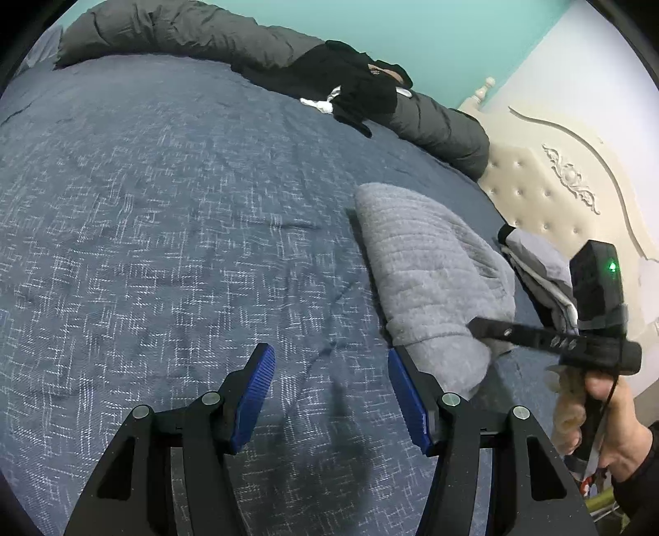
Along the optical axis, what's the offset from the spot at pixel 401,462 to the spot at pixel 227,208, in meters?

~0.054 meters.

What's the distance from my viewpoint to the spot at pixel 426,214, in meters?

~0.265 meters.

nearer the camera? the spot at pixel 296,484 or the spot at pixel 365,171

The spot at pixel 296,484.

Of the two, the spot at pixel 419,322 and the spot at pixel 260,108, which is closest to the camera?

The spot at pixel 419,322.

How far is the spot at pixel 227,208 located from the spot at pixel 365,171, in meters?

~0.300 meters.

